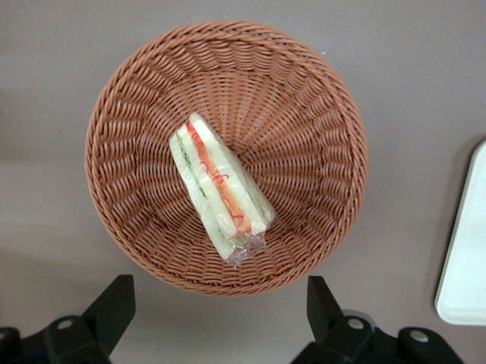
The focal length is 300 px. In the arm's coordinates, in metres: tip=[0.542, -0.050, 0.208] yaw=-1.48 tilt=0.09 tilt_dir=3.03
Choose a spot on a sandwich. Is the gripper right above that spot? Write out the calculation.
Sandwich: at (219, 186)
Spot straight below the gripper: (231, 222)
Error right in the image ≈ -0.012 m
Error up in the image ≈ 0.024 m
Image right, in the arm's axes = (cos(yaw), sin(yaw)) = (cos(-1.48), sin(-1.48)) = (0.091, -0.996)
Image up, in the arm's axes = (-sin(yaw), cos(yaw)) = (0.996, 0.091)
Move = error right · image right + error up · image up = -0.012 · (0.091, -0.996) + 0.024 · (0.996, 0.091) = (0.023, 0.014) m
Goal = tip + move = (0.542, -0.050) + (0.023, 0.014) = (0.565, -0.036) m
Length of the move = √(0.023² + 0.014²) = 0.027 m
Lined up (within 0.02 m)? 0.027 ≥ 0.02, so no
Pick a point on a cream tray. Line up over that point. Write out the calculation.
Cream tray: at (465, 249)
Spot straight below the gripper: (231, 222)
Error right in the image ≈ 0.299 m
Error up in the image ≈ -0.090 m
Image right, in the arm's axes = (cos(yaw), sin(yaw)) = (cos(-1.48), sin(-1.48)) = (0.091, -0.996)
Image up, in the arm's axes = (-sin(yaw), cos(yaw)) = (0.996, 0.091)
Move = error right · image right + error up · image up = 0.299 · (0.091, -0.996) + (-0.090) · (0.996, 0.091) = (-0.062, -0.306) m
Goal = tip + move = (0.542, -0.050) + (-0.062, -0.306) = (0.480, -0.356) m
Length of the move = √((-0.062)² + (-0.306)²) = 0.312 m
Lined up before moving (within 0.02 m)? 0.312 ≥ 0.02, so no
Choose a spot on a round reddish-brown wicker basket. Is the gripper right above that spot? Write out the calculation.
Round reddish-brown wicker basket: at (319, 114)
Spot straight below the gripper: (231, 222)
Error right in the image ≈ 0.091 m
Error up in the image ≈ 0.086 m
Image right, in the arm's axes = (cos(yaw), sin(yaw)) = (cos(-1.48), sin(-1.48)) = (0.091, -0.996)
Image up, in the arm's axes = (-sin(yaw), cos(yaw)) = (0.996, 0.091)
Move = error right · image right + error up · image up = 0.091 · (0.091, -0.996) + 0.086 · (0.996, 0.091) = (0.094, -0.083) m
Goal = tip + move = (0.542, -0.050) + (0.094, -0.083) = (0.636, -0.133) m
Length of the move = √(0.094² + (-0.083)²) = 0.125 m
Lined up (within 0.02 m)? 0.125 ≥ 0.02, so no
